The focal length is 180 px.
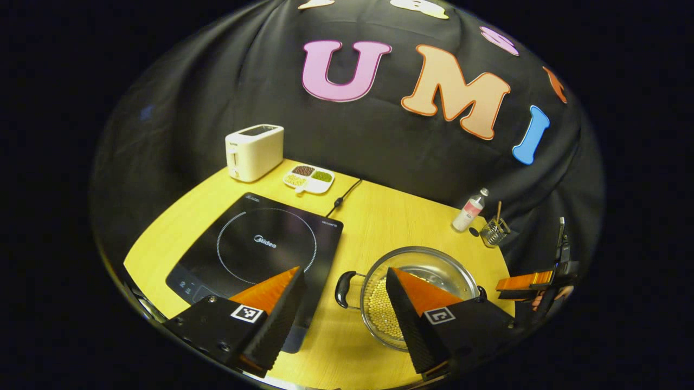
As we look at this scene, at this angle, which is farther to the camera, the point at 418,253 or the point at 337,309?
the point at 418,253

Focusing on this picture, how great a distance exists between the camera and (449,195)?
1.912ft

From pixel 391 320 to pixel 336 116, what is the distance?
24.52 inches

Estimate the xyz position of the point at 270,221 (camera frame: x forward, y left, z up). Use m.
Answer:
(0.327, 0.158, -0.053)

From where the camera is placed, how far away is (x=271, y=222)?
328 mm

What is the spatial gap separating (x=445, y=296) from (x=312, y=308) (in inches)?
8.05

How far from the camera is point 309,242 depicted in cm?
31.3

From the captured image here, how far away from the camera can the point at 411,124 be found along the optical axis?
46.6cm

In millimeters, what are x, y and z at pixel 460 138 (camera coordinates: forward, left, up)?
(442, -360, 220)

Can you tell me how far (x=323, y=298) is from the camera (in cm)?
25.4

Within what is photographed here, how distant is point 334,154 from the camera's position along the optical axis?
60.3 centimetres

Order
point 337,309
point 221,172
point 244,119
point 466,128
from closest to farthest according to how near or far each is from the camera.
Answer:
1. point 337,309
2. point 466,128
3. point 221,172
4. point 244,119

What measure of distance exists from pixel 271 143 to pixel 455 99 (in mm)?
606

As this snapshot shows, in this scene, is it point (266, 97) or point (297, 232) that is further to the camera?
point (266, 97)

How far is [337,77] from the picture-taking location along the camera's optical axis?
42.6cm

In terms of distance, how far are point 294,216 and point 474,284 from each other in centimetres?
43.3

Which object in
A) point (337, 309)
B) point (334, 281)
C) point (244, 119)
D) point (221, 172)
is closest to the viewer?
point (337, 309)

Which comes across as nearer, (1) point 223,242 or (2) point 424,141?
(1) point 223,242

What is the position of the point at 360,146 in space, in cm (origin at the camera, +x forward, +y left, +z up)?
(56.0, -4.3, 20.2)

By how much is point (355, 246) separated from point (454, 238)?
334 millimetres

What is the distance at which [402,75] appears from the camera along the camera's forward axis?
1.212 ft

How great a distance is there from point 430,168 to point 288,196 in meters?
0.47

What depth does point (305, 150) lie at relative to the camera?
61.9cm
